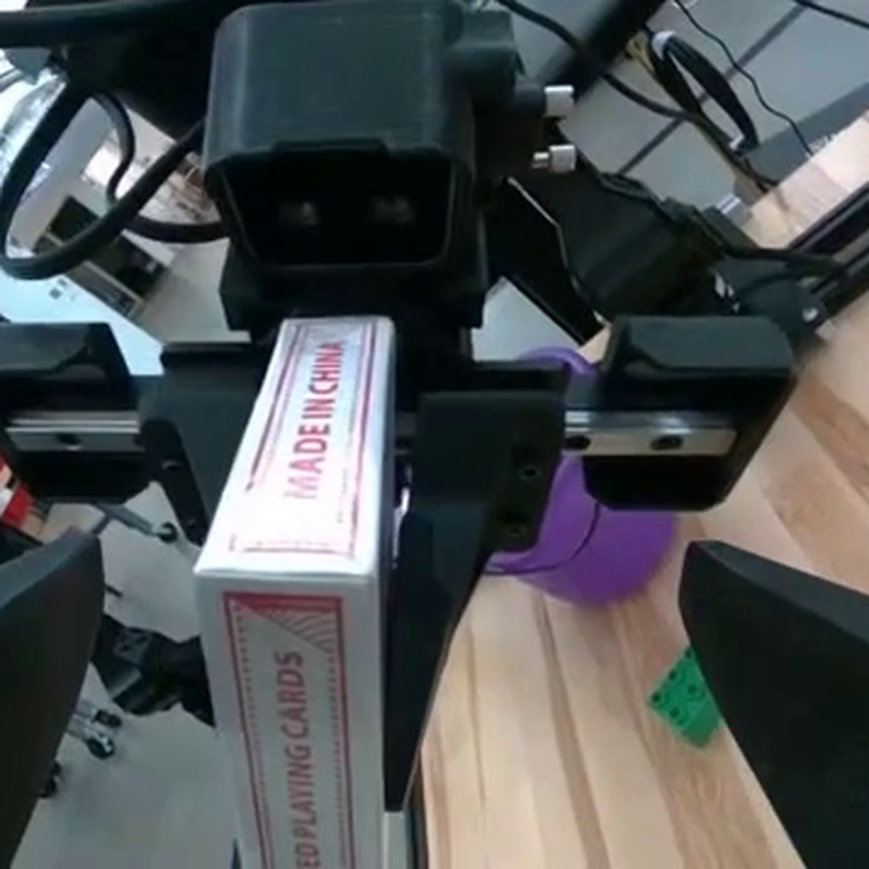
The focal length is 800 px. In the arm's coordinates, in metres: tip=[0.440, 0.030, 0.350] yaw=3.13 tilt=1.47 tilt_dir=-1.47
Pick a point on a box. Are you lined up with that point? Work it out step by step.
Box: pixel (303, 529)
Where the gripper would land if lowered straight down: (400, 570)
Gap right in the picture ≈ 0.007 m (as if seen from straight overhead; perspective puts the point's pixel left of the landing spot)
Gap up in the picture ≈ -0.018 m (as if seen from straight overhead; perspective puts the point's pixel above the landing spot)
Picture right, in the arm's axes = (cos(yaw), sin(yaw)) = (cos(3.13), sin(3.13)) = (-1.000, 0.012)
Picture up, in the arm's axes = (-sin(yaw), cos(yaw)) = (-0.012, -1.000)
Move = gap right × picture right + gap up × picture up = 0.007 × (-1.000, 0.012) + (-0.018) × (-0.012, -1.000) = (-0.007, 0.018) m
Target = tip + move = (0.440, 0.030) + (-0.007, 0.018) = (0.433, 0.048) m
Length of the move = √((-0.007)² + 0.018²) = 0.019 m
Lined up (within 0.02 m)? 0.019 < 0.02, so yes
